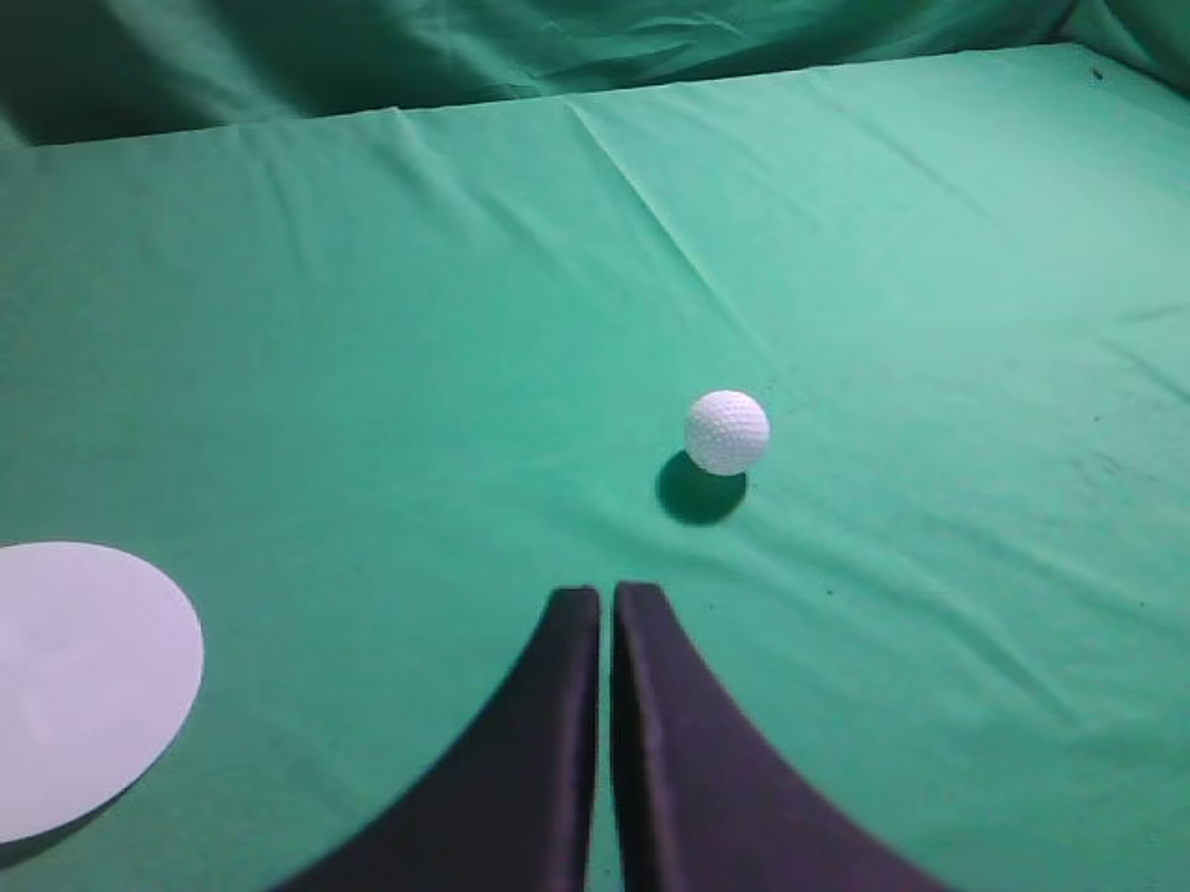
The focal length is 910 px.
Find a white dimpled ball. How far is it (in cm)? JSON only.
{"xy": [726, 422], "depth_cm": 41.2}
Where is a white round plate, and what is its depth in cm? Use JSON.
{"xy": [101, 636], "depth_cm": 34.7}
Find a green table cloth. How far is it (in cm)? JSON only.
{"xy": [365, 370], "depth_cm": 47.1}
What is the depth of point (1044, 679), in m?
0.375
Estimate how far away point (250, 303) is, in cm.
50.1
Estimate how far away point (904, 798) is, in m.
0.334
